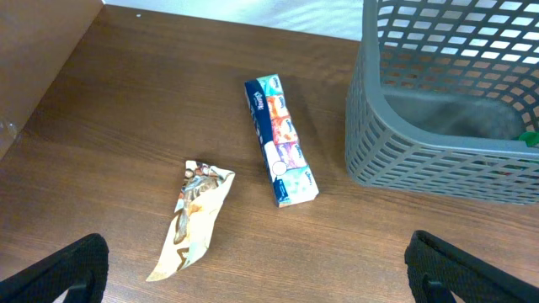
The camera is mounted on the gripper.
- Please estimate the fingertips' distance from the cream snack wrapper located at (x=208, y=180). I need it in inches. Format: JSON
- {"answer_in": 15.7}
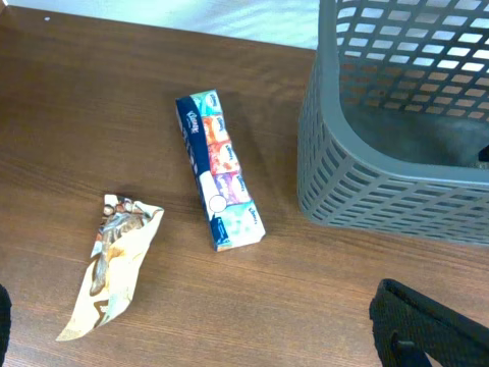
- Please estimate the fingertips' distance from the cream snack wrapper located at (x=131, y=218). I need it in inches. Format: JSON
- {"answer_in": 15.7}
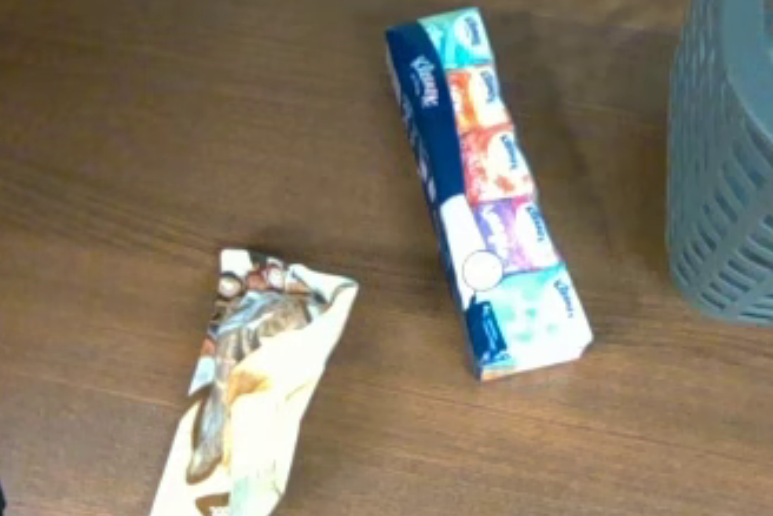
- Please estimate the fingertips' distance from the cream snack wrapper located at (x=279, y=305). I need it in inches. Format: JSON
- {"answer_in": 15.7}
